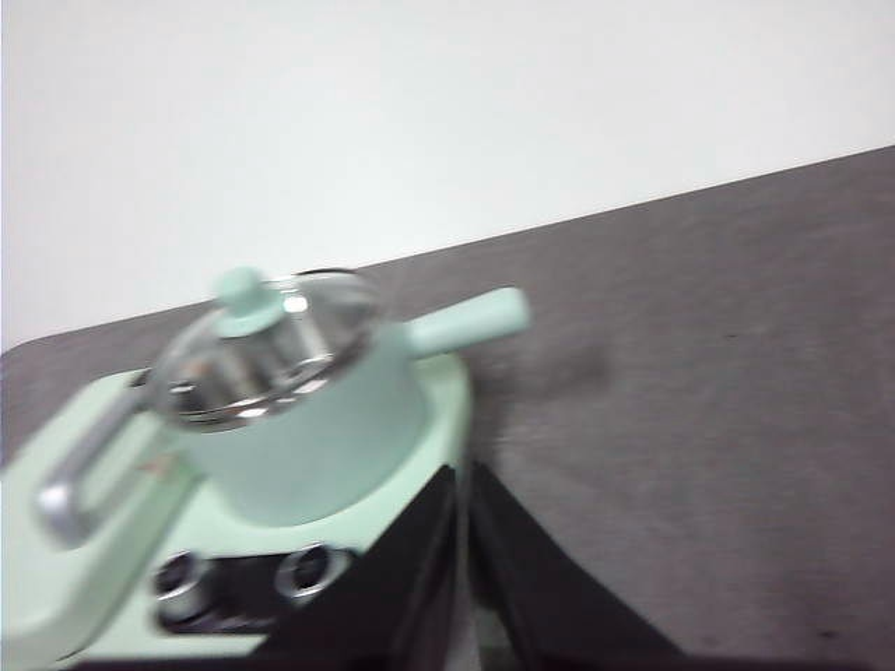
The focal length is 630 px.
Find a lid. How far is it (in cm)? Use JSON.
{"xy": [277, 336], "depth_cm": 38.0}
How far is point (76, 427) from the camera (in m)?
0.498
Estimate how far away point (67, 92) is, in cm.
76.6
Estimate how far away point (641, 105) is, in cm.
68.0
